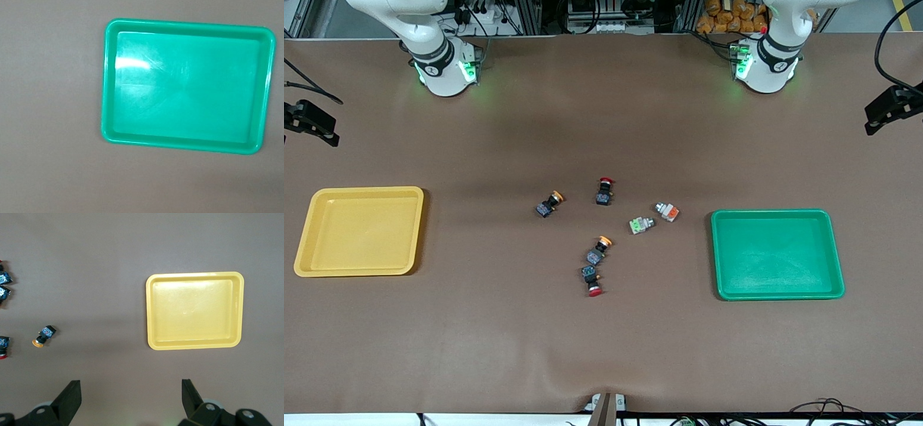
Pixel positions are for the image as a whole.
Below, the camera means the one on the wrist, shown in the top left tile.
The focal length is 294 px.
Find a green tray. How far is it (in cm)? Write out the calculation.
Position in the image: (186, 144)
Edges: (103, 80), (269, 92)
Size in the image = sqrt((269 - 103)^2 + (92 - 80)^2) = 166 px
Actual size ≈ 33.8 cm
Distance from the camera = focal length * actual size / size in the image = 294 * 33.8 / 166 = 59.9 cm
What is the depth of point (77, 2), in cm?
60.1
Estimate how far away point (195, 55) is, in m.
0.60
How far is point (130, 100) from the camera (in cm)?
63.0
